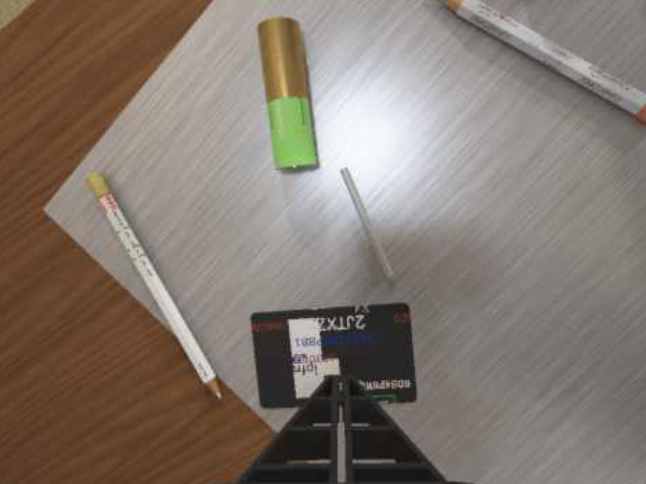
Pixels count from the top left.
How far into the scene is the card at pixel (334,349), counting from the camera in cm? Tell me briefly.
I'd say 23.8 centimeters.
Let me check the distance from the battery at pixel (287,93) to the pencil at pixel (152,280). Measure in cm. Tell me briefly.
~12.2 centimeters
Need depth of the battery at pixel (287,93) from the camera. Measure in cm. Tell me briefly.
20.5 centimeters or so.
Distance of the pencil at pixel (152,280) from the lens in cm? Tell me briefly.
It's roughly 24.0 centimeters from the lens.
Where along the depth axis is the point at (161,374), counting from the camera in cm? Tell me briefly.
Its depth is about 25.4 centimeters.
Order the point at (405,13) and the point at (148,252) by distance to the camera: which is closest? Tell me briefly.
It's the point at (405,13).
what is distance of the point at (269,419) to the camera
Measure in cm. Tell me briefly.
24.9 centimeters, roughly.
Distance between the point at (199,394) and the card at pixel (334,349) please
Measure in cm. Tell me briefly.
Roughly 8.1 centimeters.
